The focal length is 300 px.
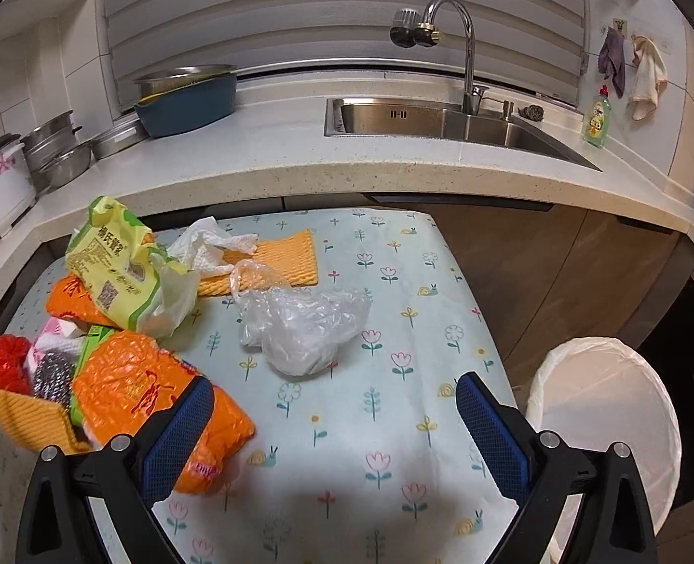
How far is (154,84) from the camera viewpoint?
1.491 ft

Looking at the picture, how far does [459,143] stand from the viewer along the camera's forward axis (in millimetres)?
398

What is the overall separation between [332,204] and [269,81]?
0.621 m

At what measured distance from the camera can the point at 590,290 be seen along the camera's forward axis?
52.8 cm

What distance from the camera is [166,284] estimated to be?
0.184 m

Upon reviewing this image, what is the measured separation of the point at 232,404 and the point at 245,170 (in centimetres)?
26.9

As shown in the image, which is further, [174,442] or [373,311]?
[373,311]

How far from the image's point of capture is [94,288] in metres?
0.183

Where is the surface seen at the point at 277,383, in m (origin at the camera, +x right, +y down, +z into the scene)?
(-0.050, 0.072, 0.201)

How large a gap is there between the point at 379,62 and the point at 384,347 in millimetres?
859

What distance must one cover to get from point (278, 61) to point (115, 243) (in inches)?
30.84

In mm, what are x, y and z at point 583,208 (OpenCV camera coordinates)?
(407, -131, 383)

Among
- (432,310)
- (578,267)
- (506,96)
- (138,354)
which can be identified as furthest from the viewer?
(506,96)

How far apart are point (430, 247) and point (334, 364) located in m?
0.171

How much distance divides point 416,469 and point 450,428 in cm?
3.6

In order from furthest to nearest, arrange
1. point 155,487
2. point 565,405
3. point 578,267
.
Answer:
point 578,267
point 565,405
point 155,487

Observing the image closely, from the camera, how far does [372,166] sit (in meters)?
0.333

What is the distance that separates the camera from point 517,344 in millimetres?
652

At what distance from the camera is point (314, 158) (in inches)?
13.32

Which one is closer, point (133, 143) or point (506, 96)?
point (133, 143)

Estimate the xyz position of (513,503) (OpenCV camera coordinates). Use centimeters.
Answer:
(10.6, 13.6, 12.6)

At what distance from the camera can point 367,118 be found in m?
0.719

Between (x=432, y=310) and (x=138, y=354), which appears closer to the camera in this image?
(x=138, y=354)
